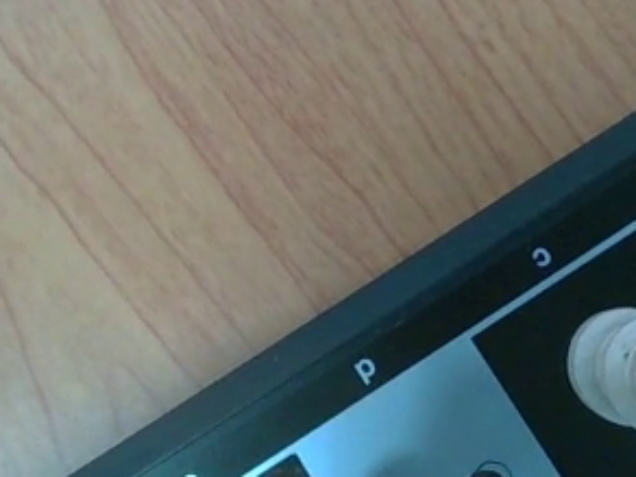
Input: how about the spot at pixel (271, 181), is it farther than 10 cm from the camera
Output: yes
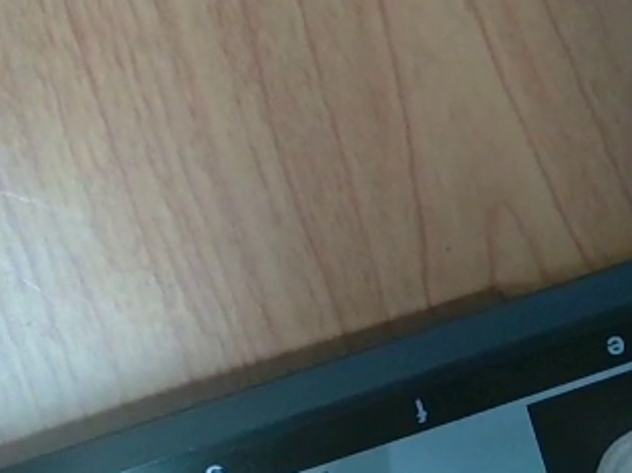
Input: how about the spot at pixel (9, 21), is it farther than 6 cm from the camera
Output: yes
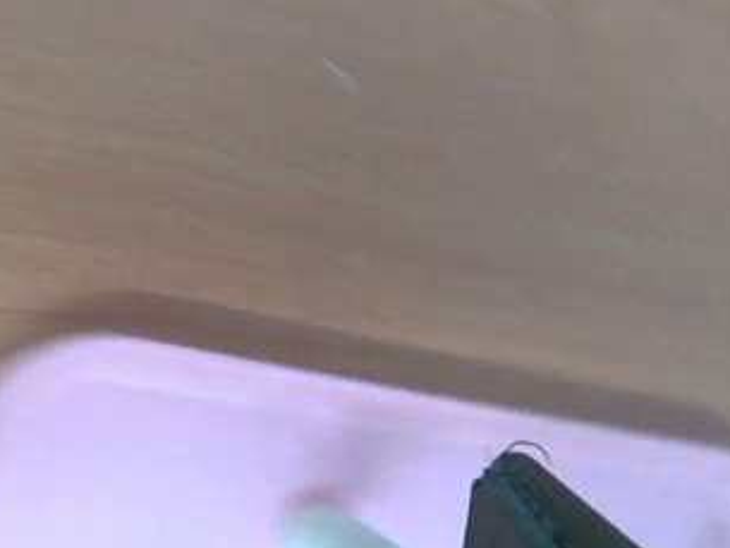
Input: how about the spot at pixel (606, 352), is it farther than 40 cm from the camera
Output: no
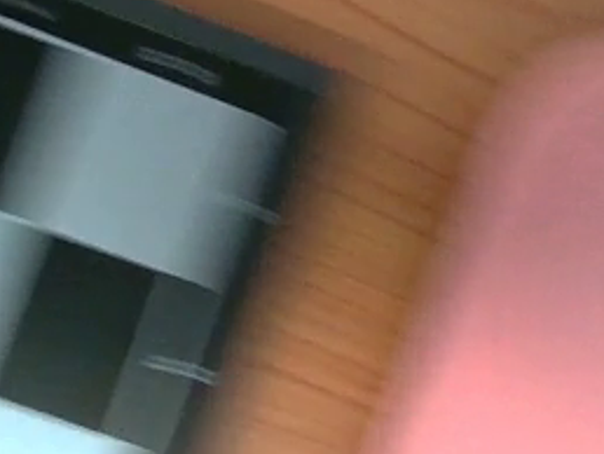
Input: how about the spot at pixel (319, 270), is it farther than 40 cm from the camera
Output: no
